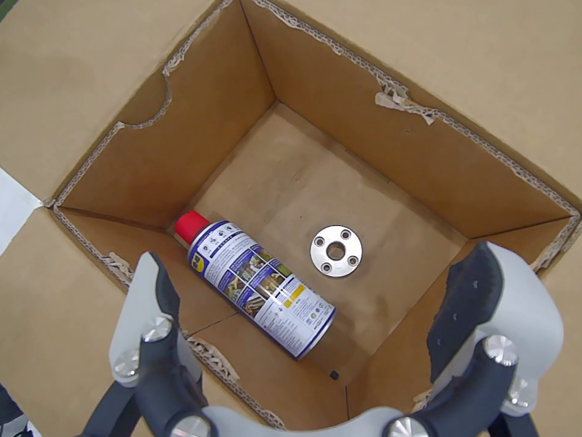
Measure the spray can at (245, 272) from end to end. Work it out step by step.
Physical span ≈ 19.2 cm
Opposite edges: (182, 217), (321, 339)
Apparent span = sqrt((321 - 182)^2 + (339 - 217)^2) = 185 px
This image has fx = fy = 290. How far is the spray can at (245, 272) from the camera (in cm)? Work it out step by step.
Depth = focal length * physical span / apparent span = 290 * 19.2 / 185 = 30.1 cm
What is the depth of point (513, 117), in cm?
17.7
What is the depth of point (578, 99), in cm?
17.0
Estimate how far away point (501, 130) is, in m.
0.18
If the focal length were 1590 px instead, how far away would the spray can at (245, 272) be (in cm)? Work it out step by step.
Depth = focal length * physical span / apparent span = 1590 * 19.2 / 185 = 165.0 cm
